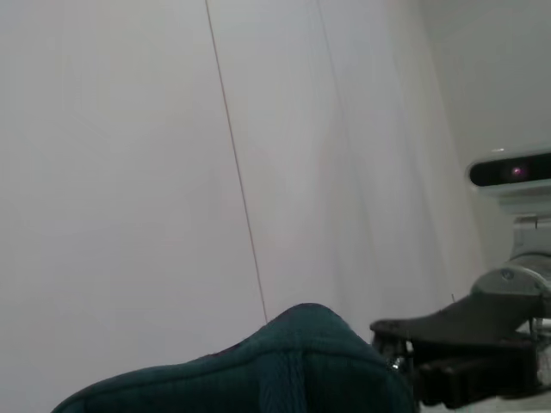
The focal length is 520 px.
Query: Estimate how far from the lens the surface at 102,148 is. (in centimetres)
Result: 54.1
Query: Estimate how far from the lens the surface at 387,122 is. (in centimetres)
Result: 117.9
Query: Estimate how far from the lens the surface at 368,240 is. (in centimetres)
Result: 96.8
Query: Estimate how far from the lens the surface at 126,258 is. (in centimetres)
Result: 53.1
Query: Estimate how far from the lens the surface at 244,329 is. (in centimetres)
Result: 64.6
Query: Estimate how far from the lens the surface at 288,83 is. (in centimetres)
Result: 87.8
